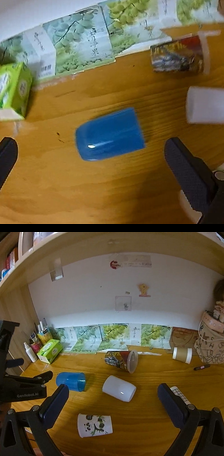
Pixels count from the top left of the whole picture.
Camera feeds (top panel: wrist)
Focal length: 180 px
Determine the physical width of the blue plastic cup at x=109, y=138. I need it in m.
roughly 0.064 metres
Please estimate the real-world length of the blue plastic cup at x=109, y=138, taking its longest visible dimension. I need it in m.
roughly 0.099 metres
